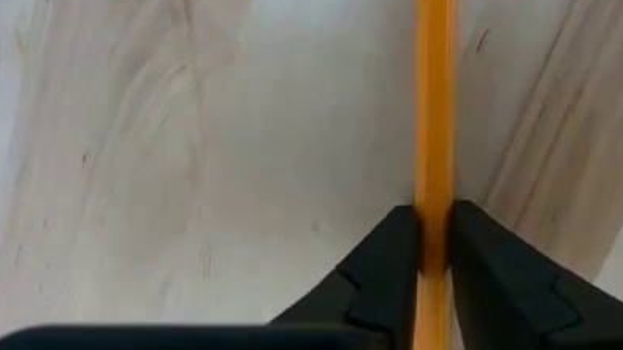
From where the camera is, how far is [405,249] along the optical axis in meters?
0.082

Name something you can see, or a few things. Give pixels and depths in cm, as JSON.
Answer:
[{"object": "orange pencil", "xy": [433, 89], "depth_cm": 8.5}]

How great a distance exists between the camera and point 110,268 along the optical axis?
0.390 feet

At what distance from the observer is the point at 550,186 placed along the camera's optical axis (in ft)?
0.305

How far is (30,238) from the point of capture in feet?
0.393

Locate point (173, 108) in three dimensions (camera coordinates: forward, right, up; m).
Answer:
(0.103, -0.026, 0.013)

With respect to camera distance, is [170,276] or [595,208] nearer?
[595,208]

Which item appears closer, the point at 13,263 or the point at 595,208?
the point at 595,208

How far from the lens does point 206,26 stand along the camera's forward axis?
0.096m

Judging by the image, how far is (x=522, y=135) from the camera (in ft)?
0.298

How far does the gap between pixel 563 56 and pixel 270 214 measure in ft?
0.209

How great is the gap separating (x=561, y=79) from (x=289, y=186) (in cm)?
5.5

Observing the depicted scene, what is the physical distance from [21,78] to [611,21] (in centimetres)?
11.1

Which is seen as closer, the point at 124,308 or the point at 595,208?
the point at 595,208

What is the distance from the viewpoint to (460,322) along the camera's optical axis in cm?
9.3

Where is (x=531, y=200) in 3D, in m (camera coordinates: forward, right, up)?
(0.095, 0.043, -0.005)

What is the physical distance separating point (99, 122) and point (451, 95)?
68mm

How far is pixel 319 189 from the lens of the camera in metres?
0.100
